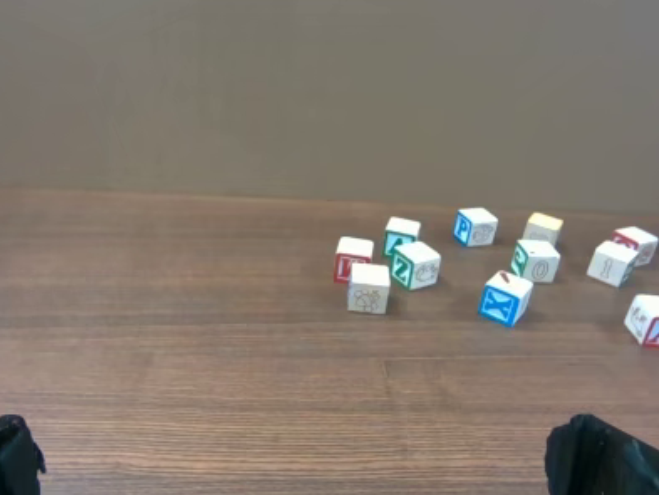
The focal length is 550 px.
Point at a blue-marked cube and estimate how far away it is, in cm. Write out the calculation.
Position in the image: (507, 292)
Edges: (496, 321), (514, 276)
Apparent size = √((514 − 496)² + (321 − 276)²) = 48 px
True size ≈ 3.9 cm
Depth = focal length × true size ÷ apparent size = 550 × 3.9 ÷ 48 = 44.7 cm
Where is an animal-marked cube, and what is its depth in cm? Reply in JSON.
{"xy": [656, 319], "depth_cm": 41.3}
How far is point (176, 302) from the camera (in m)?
0.433
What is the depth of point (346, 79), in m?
0.565
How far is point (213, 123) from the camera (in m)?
0.582
